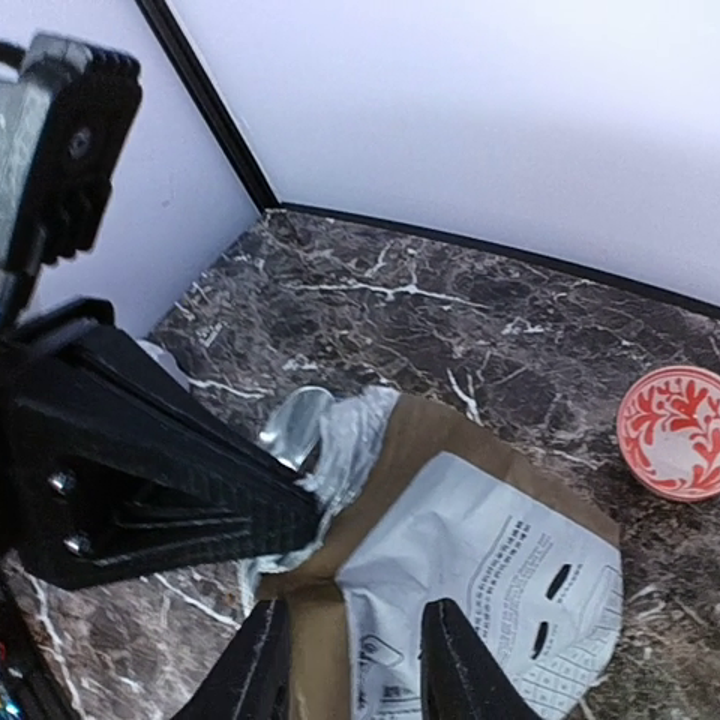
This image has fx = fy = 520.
How far should the hand move laterally to line up with the red-patterned bowl at (686, 420), in centimeters?
The arm's lateral step to align the jaws with the red-patterned bowl at (686, 420) is 27.8 cm right.
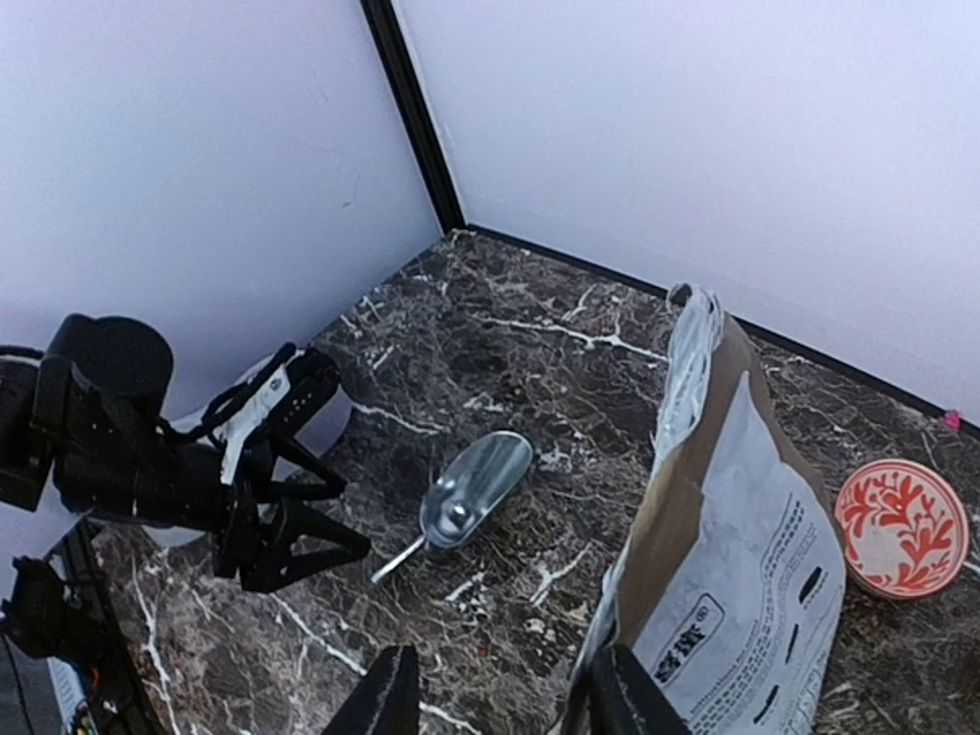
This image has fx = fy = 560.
How far should the hand move laterally to line up with the scoop at (483, 473), in centimeters?
The arm's lateral step to align the jaws with the scoop at (483, 473) is 1.8 cm left.
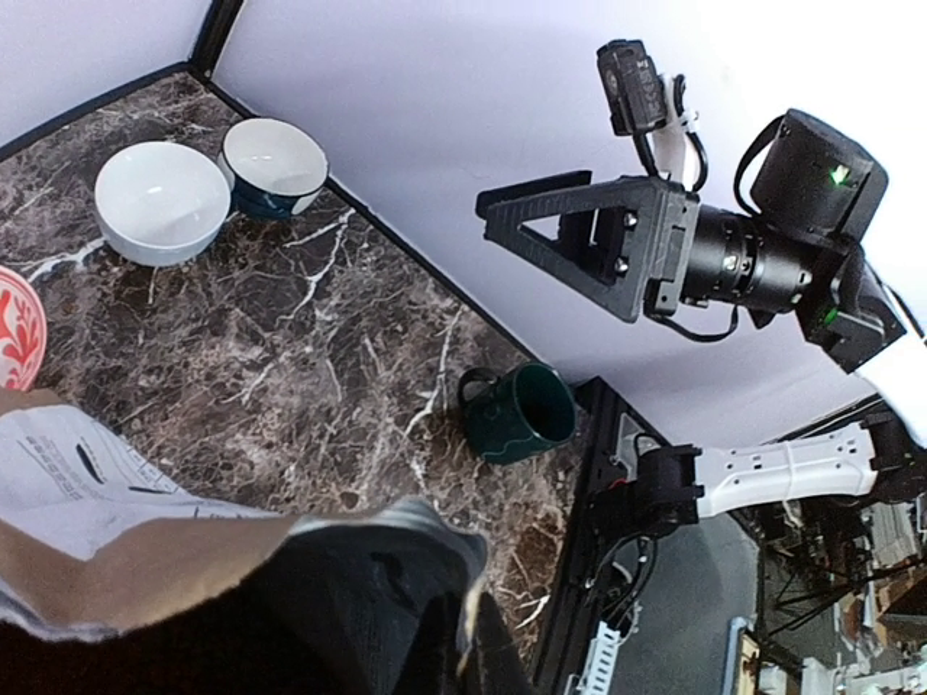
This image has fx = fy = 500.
How far should the hand move laterally to line up with the plain white bowl at (162, 196), in centimeters?
The arm's lateral step to align the jaws with the plain white bowl at (162, 196) is 26.2 cm left.
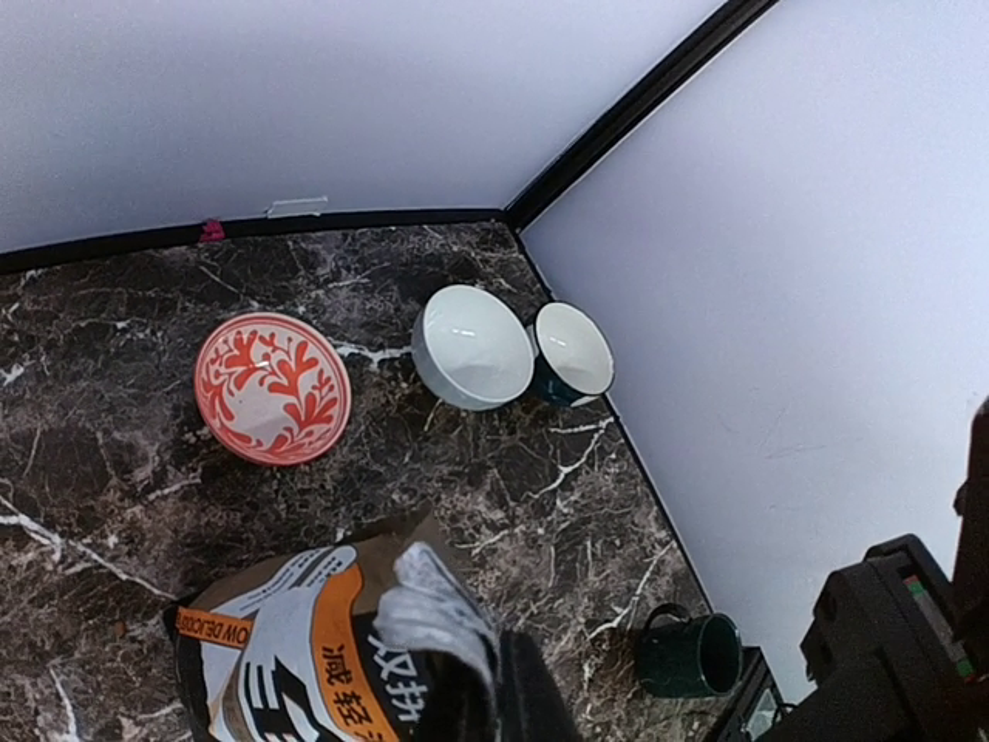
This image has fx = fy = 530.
How far should the hand move laterally to line up with the white bowl at (472, 351), in centimeters?
The arm's lateral step to align the jaws with the white bowl at (472, 351) is 1.4 cm left.
